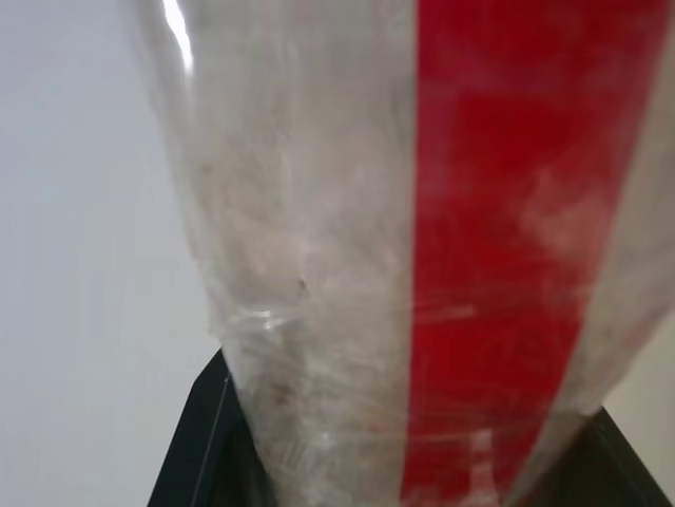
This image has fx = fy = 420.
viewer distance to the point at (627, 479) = 6.5cm.
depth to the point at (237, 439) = 6.7cm.
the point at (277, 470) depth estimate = 6.3cm.
